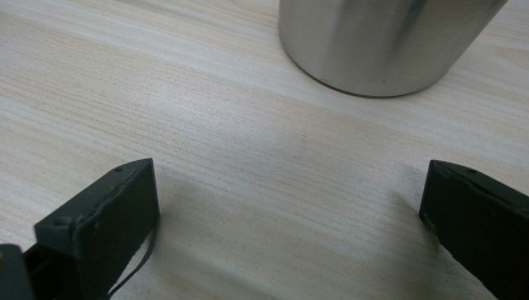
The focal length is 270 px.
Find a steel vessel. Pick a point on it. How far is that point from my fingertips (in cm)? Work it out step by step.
Where the fingertips would meet: at (285, 165), depth ~ 11.2 cm
Steel vessel: at (386, 43), depth ~ 9.5 cm
Forward = object depth - fingertip depth = 9.5 - 11.2 = -1.7 cm
Right of the fingertips ~ 3.4 cm
Down from the fingertips ~ -4.4 cm
Total distance = sqrt(forward**2 + right**2 + down**2) = sqrt((-1.7)**2 + 3.4**2 + (-4.4)**2) = 5.8 cm
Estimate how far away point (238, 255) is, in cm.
9.2
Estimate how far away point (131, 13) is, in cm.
14.9
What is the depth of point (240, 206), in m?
0.099
